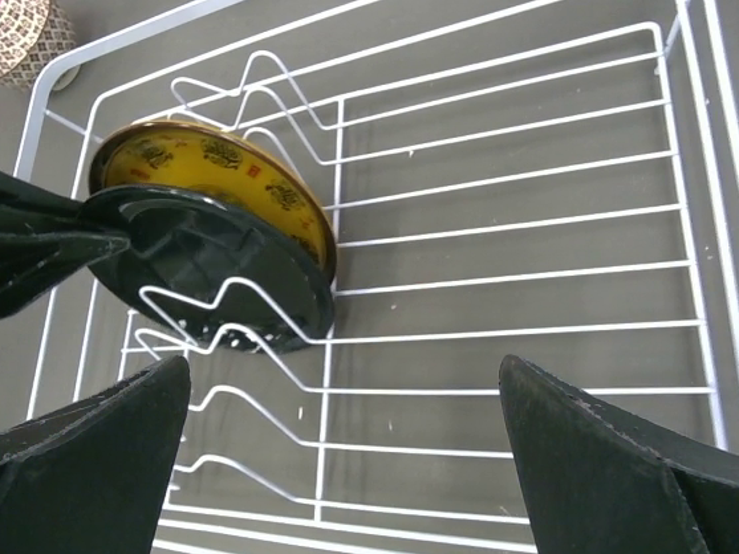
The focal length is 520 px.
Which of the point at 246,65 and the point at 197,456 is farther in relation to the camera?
the point at 246,65

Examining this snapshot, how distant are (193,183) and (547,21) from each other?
0.799 feet

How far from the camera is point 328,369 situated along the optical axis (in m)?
0.325

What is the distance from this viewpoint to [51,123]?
53.6 cm

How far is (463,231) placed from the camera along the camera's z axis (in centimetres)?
31.6

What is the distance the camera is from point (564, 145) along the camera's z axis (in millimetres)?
308

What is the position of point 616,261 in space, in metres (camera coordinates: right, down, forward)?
(0.130, -0.008, 0.277)

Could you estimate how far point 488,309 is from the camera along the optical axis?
29.7 centimetres

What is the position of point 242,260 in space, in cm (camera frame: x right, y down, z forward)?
(-6.7, -0.9, 27.3)

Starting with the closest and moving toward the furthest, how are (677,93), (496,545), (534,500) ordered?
1. (534,500)
2. (496,545)
3. (677,93)

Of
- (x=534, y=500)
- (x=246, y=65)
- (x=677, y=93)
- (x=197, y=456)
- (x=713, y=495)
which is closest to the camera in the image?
(x=713, y=495)

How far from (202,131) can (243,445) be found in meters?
0.199

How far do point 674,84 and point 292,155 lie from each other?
0.246 meters

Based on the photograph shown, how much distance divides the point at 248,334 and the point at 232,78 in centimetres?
24.4

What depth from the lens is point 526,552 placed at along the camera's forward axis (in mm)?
252

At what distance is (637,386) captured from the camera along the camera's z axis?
25.6cm

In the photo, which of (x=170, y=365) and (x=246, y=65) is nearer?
(x=170, y=365)

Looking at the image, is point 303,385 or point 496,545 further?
point 303,385

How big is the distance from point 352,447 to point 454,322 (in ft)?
0.311

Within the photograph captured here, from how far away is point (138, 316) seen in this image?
16.05 inches

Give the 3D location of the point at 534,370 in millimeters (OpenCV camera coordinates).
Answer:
(40, 23, 128)

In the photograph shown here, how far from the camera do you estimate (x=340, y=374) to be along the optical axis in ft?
1.057

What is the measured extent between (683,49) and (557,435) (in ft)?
0.924
